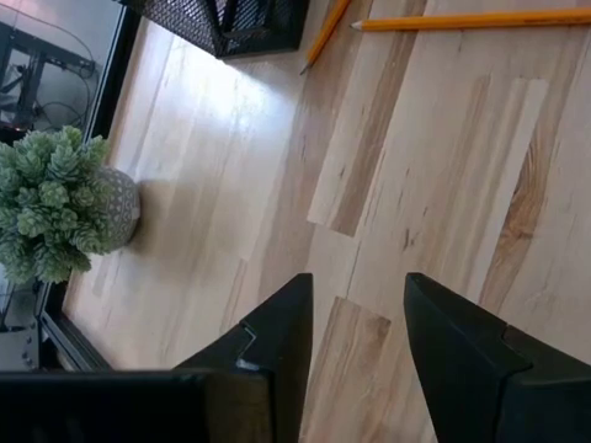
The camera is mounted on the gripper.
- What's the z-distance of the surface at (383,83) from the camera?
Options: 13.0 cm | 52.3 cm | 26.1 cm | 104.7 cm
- 26.1 cm
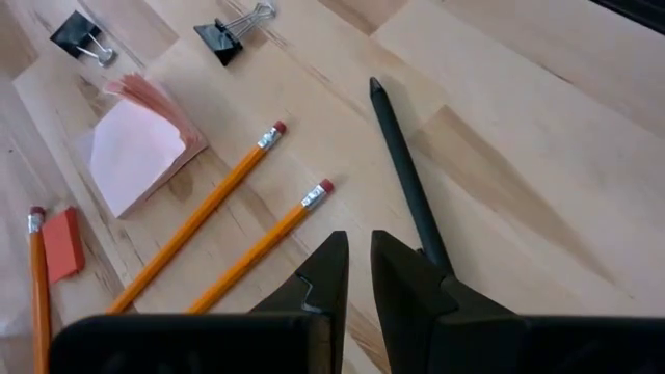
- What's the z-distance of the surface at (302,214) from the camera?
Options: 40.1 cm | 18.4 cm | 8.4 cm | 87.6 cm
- 18.4 cm
